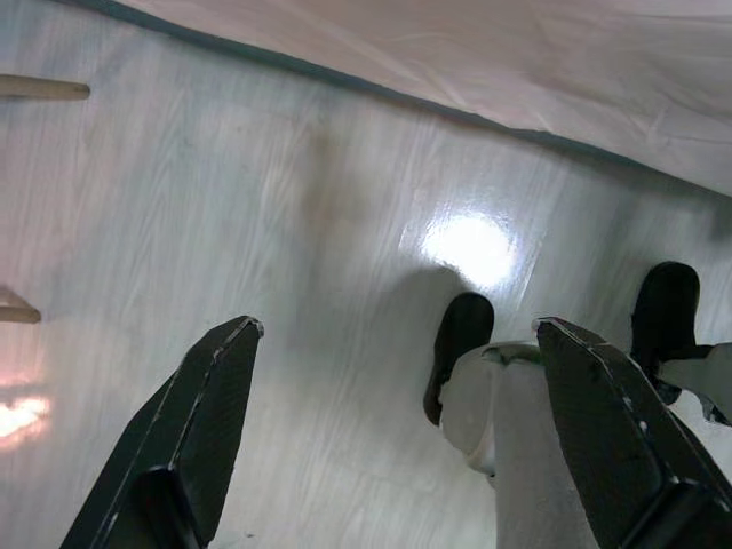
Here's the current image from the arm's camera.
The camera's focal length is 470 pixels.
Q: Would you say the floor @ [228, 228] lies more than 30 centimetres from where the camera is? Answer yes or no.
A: Yes.
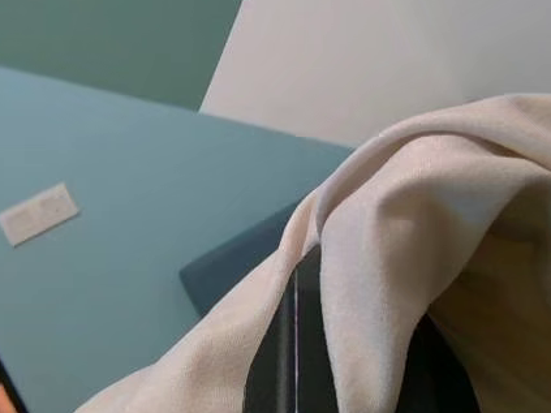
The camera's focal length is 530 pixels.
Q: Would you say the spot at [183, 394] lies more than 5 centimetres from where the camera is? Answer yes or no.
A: Yes.
